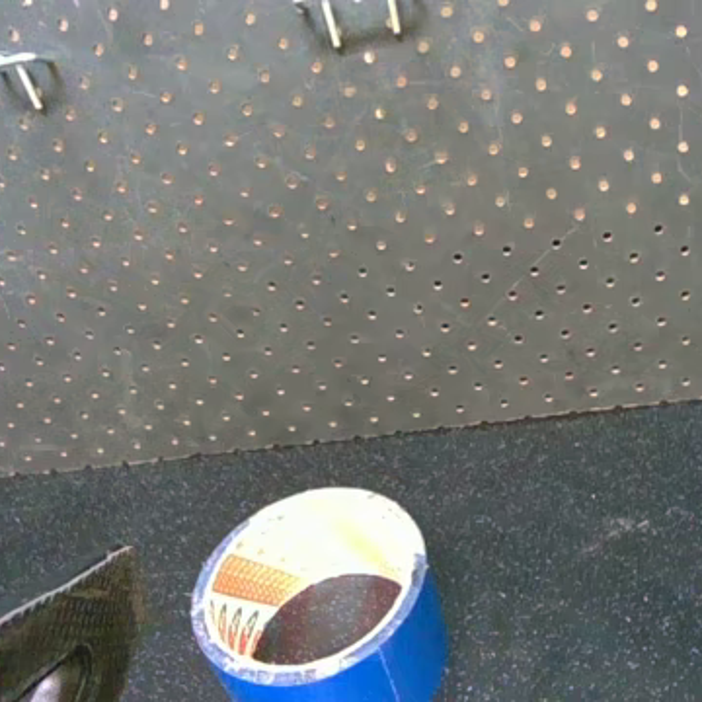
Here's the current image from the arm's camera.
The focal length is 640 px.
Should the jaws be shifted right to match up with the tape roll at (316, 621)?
no
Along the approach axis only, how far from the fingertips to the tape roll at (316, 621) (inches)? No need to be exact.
4in
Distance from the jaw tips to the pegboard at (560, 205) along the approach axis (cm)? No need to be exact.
24cm
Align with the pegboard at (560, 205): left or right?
right
